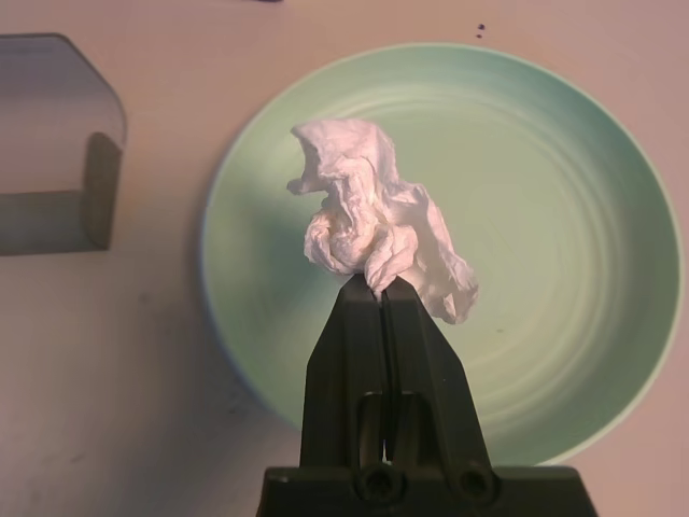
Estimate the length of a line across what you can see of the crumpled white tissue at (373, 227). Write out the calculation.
True size ≈ 3.7 cm
Opposite edges: (320, 265), (425, 192)
Size in the image = √((425 − 320)² + (265 − 192)²) = 128 px
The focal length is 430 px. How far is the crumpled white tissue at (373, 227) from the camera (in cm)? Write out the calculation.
Depth = focal length × true size / size in the image = 430 × 3.7 / 128 = 12.4 cm
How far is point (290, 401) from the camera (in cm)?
16.5
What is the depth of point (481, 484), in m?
0.062
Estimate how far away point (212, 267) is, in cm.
18.3
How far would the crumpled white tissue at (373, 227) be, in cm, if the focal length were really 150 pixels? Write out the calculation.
Depth = focal length × true size / size in the image = 150 × 3.7 / 128 = 4.3 cm
